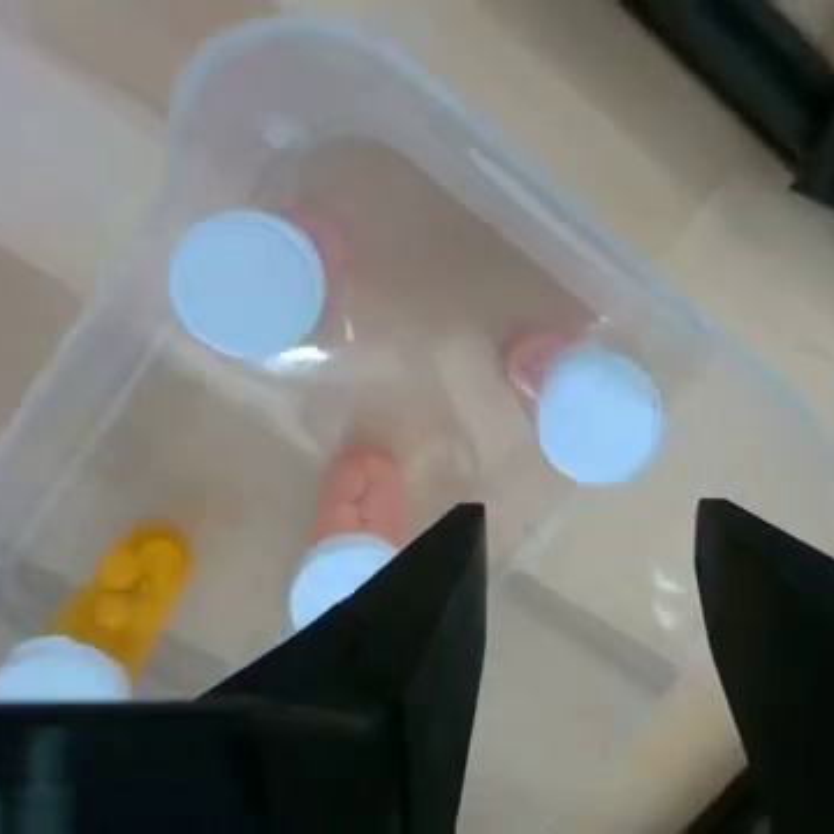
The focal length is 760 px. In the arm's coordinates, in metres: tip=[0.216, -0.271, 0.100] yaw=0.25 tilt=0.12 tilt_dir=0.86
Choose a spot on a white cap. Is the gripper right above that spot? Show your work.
White cap: pixel (244, 267)
Going straight down, the gripper lands at: (562, 435)
Gap right in the picture ~ -0.058 m
Gap up in the picture ~ 0.034 m
Picture right, in the arm's axes = (cos(yaw), sin(yaw)) = (cos(0.25), sin(0.25)) = (0.969, 0.247)
Picture up, in the arm's axes = (-sin(yaw), cos(yaw)) = (-0.247, 0.969)
Move = gap right * picture right + gap up * picture up = -0.058 * (0.969, 0.247) + 0.034 * (-0.247, 0.969) = (-0.065, 0.019) m
New position = tip + move = (0.216, -0.271) + (-0.065, 0.019) = (0.151, -0.252) m
Distance to move = sqrt((-0.065)**2 + 0.019**2) = 0.068 m
Lined up (within 0.02 m)? 0.068 >= 0.02, so no
